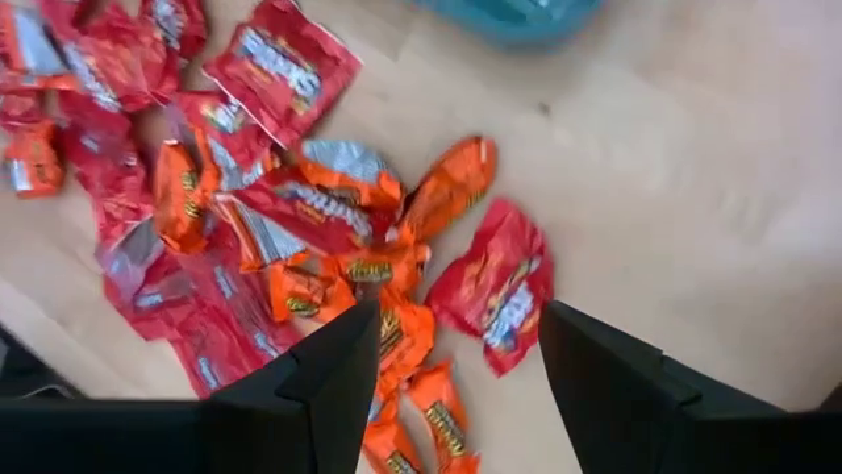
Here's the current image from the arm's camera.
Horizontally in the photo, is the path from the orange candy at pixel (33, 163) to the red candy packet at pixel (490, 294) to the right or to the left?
Right
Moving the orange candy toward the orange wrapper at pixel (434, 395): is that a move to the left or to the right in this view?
Right
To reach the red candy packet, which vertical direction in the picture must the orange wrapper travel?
Up
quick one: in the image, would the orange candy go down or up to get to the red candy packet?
Down
